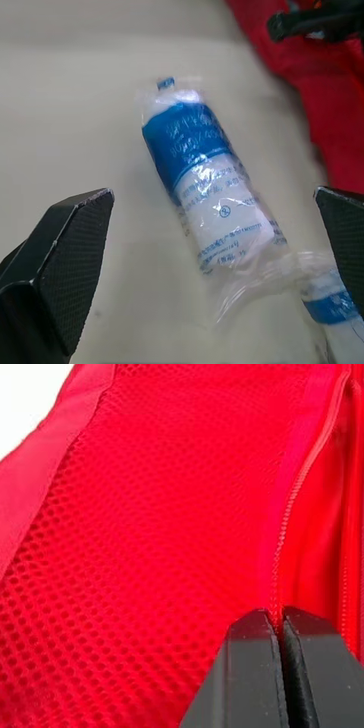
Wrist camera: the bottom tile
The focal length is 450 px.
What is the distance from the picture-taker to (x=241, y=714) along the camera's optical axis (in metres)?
0.060

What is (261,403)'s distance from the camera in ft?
0.567

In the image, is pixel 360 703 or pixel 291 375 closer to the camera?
pixel 360 703

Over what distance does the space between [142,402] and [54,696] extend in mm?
119

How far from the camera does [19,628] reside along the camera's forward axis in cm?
12.8

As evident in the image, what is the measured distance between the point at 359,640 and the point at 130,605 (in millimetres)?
63

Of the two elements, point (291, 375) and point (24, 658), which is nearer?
point (24, 658)

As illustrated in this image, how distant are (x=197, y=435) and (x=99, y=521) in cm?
4.9

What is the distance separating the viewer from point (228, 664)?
0.231 feet

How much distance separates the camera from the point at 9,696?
0.116 m

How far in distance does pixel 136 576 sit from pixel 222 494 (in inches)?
1.55

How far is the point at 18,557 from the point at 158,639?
0.178 ft

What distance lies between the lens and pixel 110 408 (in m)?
0.186

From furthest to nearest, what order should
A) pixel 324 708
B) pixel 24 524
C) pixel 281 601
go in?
pixel 24 524
pixel 281 601
pixel 324 708

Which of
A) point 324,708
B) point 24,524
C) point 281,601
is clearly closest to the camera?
point 324,708

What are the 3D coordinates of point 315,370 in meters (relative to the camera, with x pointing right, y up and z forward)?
(0.054, 0.070, 0.181)

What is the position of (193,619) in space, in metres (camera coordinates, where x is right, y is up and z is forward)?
(0.003, -0.020, 0.119)

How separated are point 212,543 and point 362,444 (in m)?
0.066

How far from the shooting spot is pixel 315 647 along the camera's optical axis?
71 millimetres

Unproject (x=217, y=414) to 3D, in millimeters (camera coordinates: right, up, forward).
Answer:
(14, 49, 173)

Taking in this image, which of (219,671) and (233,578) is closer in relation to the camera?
(219,671)

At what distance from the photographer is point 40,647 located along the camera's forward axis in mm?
125

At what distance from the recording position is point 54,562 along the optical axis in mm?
141
